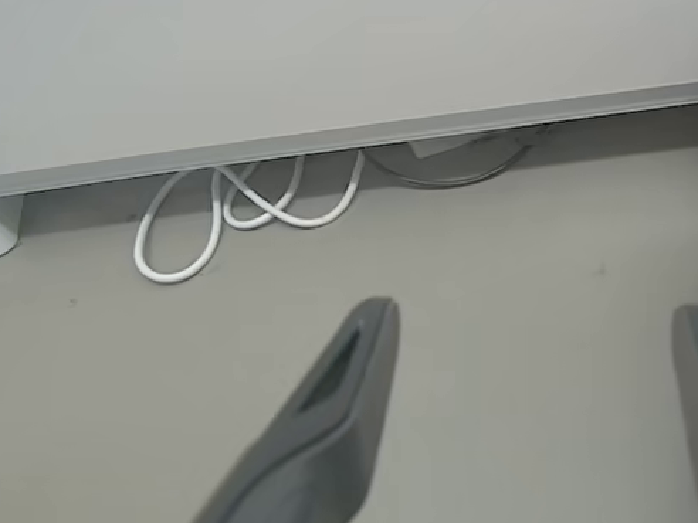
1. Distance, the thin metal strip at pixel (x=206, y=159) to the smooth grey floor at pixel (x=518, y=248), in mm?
266mm
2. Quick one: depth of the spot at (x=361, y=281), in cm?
58cm
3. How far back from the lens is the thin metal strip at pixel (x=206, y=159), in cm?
62cm
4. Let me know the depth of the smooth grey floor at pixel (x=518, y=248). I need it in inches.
22in
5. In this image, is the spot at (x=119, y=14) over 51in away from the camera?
No
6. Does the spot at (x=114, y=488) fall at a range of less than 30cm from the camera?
No
